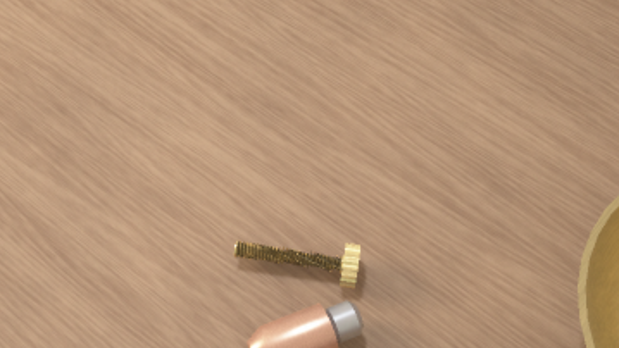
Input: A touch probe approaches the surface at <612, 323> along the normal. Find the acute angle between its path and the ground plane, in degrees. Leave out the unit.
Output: 49
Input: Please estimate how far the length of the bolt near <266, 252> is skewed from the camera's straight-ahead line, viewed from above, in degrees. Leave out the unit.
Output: 83
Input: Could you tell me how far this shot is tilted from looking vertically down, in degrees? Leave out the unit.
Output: 31
